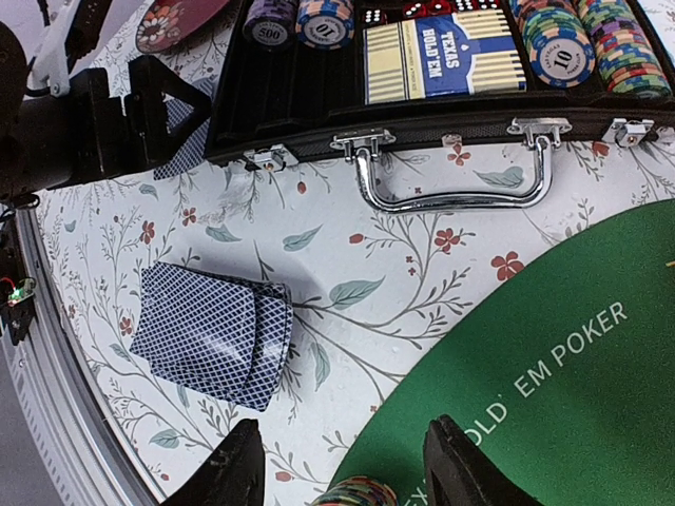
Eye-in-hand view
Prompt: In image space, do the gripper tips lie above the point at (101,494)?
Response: yes

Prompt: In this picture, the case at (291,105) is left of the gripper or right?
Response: left

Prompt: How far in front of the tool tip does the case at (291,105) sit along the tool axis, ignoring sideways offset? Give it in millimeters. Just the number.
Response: 164

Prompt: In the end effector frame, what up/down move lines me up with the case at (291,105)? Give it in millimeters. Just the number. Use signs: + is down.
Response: -79

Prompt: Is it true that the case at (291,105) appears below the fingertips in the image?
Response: no

